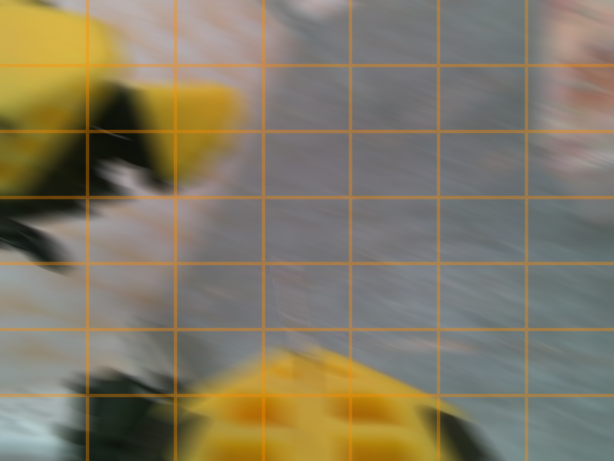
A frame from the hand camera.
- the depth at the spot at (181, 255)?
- about 74.9 cm
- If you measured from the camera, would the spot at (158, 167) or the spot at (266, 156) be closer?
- the spot at (158, 167)
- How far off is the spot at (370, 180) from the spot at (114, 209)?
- about 49.6 cm
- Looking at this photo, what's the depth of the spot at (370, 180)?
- about 45.0 cm
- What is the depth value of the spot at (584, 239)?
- about 26.6 cm
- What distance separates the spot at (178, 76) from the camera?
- about 72.6 cm
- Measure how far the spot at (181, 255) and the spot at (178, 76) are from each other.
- about 35.2 cm
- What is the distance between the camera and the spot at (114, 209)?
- about 68.8 cm
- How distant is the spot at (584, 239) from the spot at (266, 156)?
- about 50.4 cm
